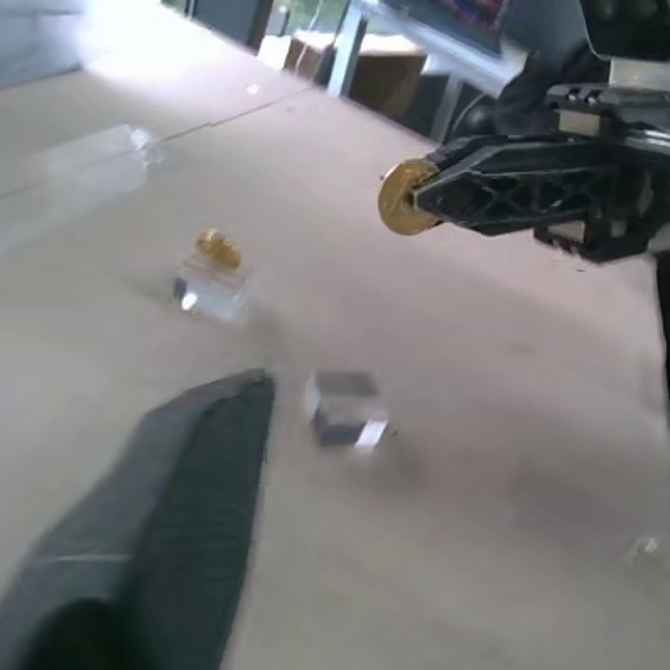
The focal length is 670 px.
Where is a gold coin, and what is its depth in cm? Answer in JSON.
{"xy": [399, 211], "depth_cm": 22.1}
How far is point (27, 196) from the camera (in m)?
0.333
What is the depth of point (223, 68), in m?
0.591
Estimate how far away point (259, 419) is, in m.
0.094
